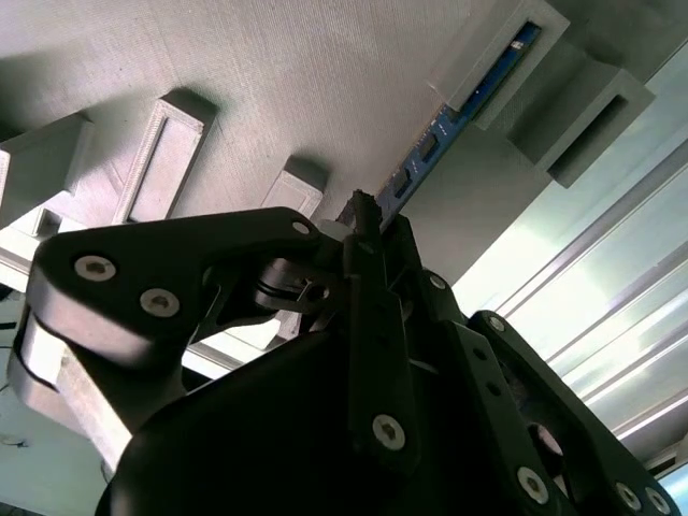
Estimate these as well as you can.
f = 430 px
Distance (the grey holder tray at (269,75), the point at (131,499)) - 131 mm
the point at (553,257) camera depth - 187 mm
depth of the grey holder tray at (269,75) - 145 mm
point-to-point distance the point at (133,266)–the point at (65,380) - 22 mm
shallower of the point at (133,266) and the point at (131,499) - the point at (131,499)
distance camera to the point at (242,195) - 170 mm
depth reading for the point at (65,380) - 72 mm
